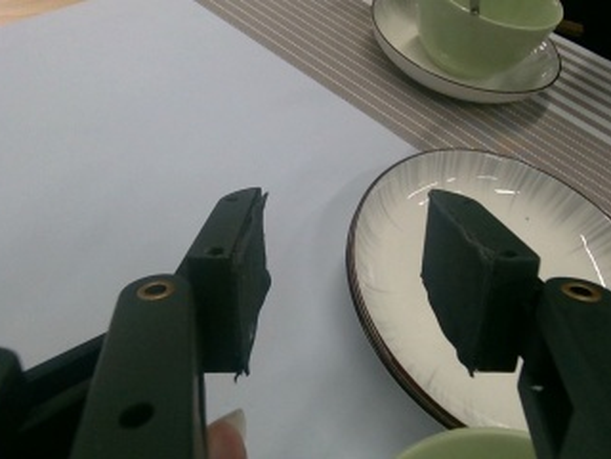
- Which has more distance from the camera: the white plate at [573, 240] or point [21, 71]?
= point [21, 71]
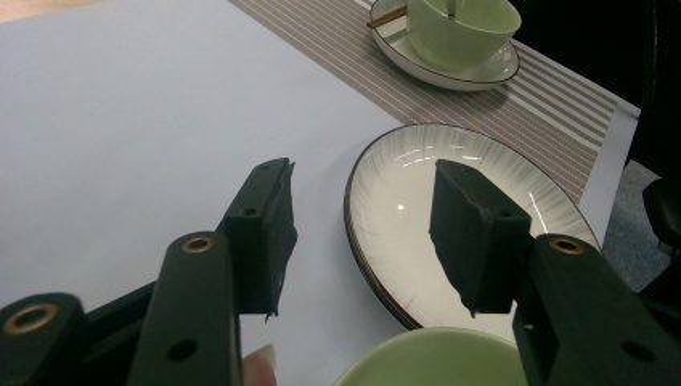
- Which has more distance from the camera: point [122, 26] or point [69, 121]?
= point [122, 26]
